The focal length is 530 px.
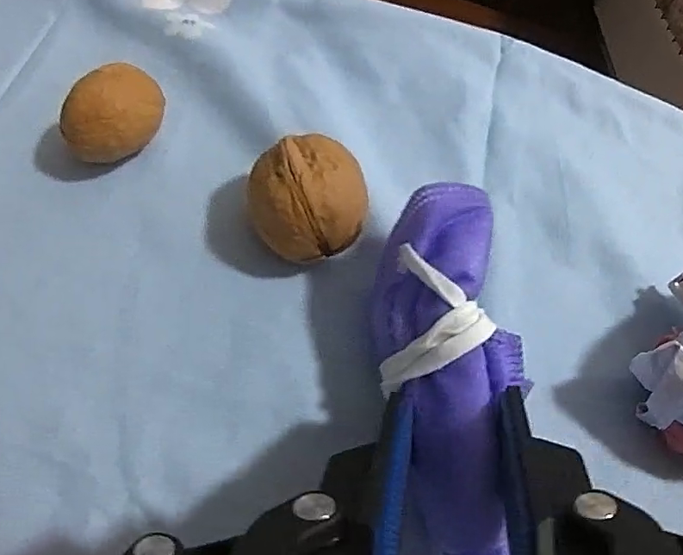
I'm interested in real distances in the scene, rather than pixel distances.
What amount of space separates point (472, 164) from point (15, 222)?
6.61 inches

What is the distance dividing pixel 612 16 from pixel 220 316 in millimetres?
1189

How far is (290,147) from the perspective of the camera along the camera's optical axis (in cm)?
14.8

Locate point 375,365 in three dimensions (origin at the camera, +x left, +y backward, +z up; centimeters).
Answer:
(-1.0, -15.3, -2.6)

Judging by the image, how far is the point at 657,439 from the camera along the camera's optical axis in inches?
6.01

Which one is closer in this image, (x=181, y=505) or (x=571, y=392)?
(x=181, y=505)

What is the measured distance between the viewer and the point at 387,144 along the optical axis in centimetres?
19.2

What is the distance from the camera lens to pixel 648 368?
143mm

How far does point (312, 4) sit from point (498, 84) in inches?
3.56

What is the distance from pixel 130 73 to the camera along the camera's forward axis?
0.512 ft

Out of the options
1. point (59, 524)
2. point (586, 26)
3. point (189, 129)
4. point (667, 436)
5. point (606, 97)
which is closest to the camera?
point (59, 524)

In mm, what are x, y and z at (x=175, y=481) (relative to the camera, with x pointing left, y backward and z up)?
(46, -128, -52)

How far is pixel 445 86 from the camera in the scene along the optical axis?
20.7cm

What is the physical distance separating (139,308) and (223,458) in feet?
0.162

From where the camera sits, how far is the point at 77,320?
0.471 ft

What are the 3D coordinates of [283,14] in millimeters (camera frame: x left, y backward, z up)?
(30, -210, 113)

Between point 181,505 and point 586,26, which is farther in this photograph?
point 586,26

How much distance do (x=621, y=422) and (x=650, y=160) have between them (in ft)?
0.426

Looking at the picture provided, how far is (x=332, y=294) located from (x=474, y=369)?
55mm

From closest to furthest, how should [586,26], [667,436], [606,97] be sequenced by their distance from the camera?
[667,436], [606,97], [586,26]

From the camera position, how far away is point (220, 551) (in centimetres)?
7.8

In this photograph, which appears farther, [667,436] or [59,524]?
[667,436]

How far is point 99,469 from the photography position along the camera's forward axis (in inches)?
4.92
